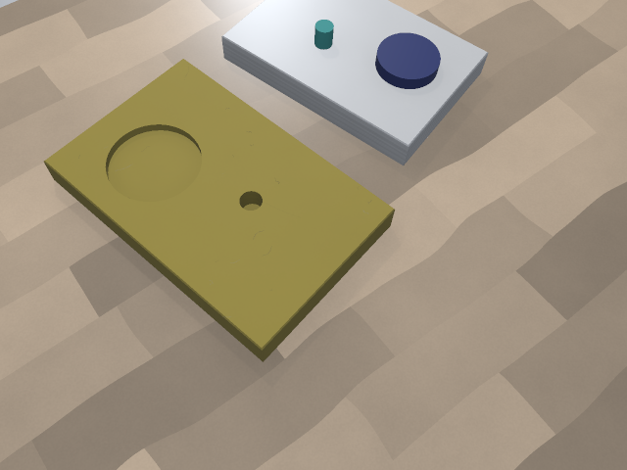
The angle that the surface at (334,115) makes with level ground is 90 degrees.
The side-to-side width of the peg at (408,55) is 2.8 cm.
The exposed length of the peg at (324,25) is 1.0 cm.
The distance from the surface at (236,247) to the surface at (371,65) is 10.8 cm.
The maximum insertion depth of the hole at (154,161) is 0.4 cm.
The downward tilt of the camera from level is 61 degrees.
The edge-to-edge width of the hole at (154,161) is 3.8 cm.
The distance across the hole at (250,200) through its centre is 0.9 cm.
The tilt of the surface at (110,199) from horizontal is 0 degrees.
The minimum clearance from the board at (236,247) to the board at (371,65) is 2.1 cm.
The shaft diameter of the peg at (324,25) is 0.8 cm.
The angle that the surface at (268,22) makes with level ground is 0 degrees.
